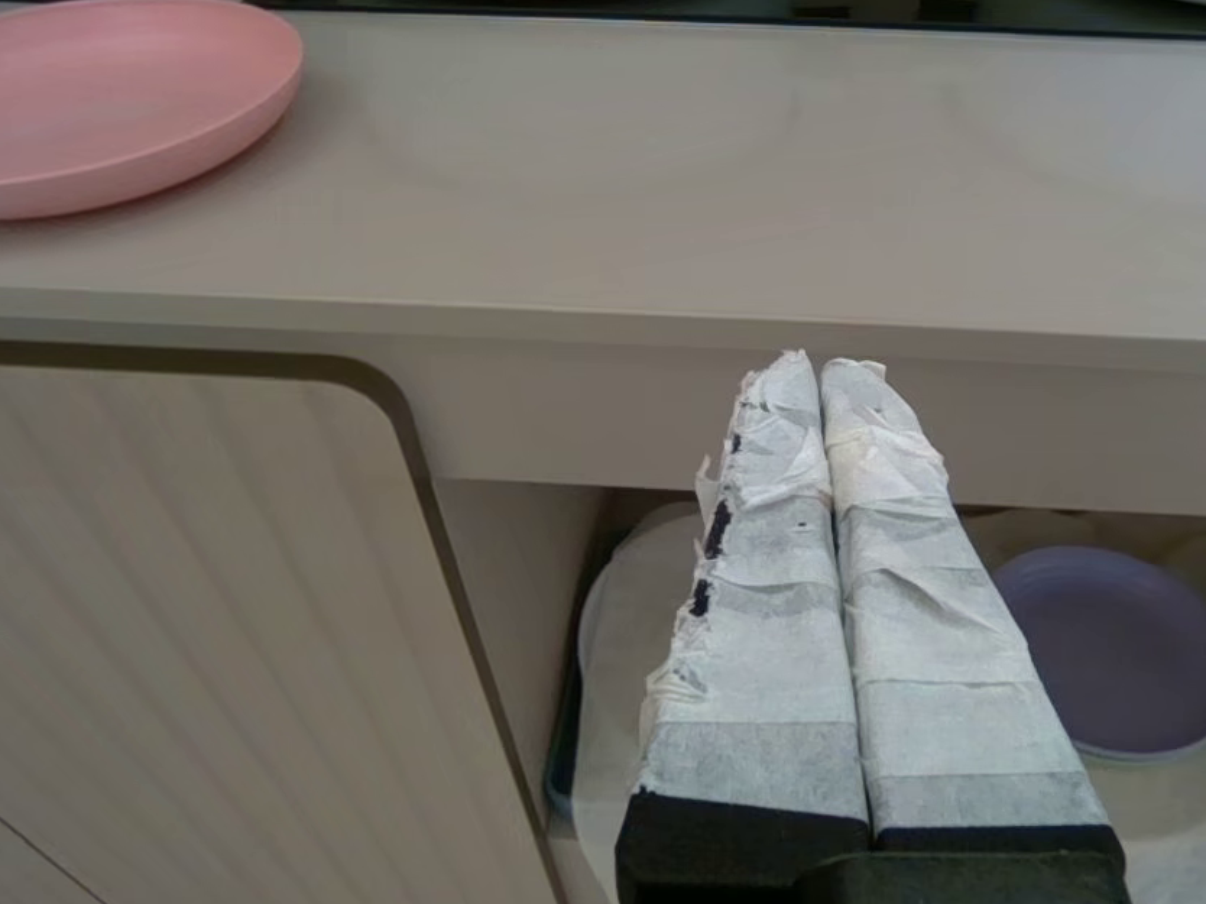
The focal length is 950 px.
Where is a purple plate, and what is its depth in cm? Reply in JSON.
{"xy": [1122, 650], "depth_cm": 72.2}
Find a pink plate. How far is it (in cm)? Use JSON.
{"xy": [51, 100], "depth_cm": 44.7}
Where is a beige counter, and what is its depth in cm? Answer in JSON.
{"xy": [913, 207], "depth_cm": 39.2}
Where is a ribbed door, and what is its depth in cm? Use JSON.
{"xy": [130, 638], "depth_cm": 49.2}
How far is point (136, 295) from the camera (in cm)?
33.9
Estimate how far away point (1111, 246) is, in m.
0.37
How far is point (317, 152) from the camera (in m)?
0.41
